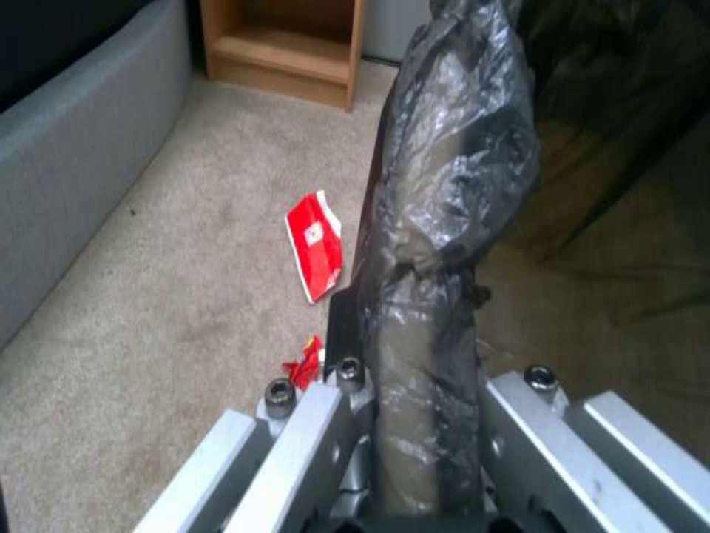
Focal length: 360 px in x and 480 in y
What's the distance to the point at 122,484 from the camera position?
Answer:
0.398 m
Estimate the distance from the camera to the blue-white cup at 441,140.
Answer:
not found
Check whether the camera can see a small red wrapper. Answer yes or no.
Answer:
yes
